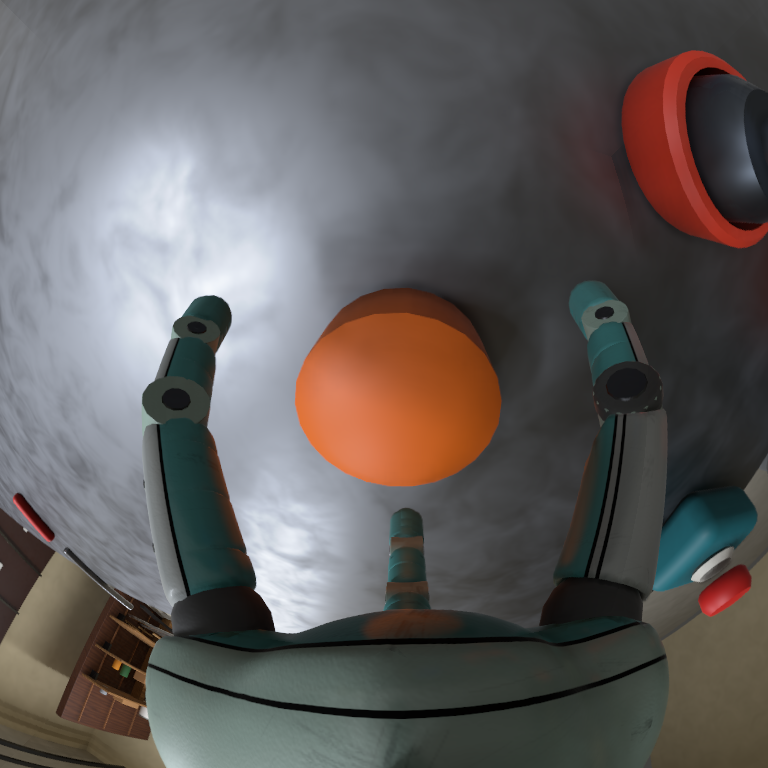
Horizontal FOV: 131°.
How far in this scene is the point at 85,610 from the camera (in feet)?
9.87

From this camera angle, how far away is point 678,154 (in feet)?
0.23

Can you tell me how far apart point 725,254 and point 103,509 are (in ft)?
2.15

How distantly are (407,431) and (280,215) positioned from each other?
0.12 metres

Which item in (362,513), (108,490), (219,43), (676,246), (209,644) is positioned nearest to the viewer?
(209,644)

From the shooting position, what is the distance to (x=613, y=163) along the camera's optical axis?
0.11 meters

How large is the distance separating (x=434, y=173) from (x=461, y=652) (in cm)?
15.7

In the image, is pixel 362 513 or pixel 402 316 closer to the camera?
pixel 402 316

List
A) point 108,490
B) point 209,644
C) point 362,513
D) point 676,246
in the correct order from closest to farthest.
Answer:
point 209,644
point 676,246
point 362,513
point 108,490

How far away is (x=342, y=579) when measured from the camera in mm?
299

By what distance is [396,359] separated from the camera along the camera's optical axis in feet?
0.39

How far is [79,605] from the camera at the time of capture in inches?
114.84

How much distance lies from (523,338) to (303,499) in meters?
0.19

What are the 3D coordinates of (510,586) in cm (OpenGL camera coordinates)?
(13.2, -21.1, -29.0)

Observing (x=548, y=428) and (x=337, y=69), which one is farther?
(x=548, y=428)

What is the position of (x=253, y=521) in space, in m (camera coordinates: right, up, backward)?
(-0.114, -0.120, -0.262)

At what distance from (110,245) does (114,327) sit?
58mm

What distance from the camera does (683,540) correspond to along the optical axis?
0.19m

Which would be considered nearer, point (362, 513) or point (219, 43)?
point (219, 43)

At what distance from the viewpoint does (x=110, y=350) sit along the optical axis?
18.8cm

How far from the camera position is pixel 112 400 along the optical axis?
0.21 m

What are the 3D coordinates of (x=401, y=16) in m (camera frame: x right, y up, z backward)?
(0.008, 0.167, -0.086)

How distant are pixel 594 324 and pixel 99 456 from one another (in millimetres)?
404
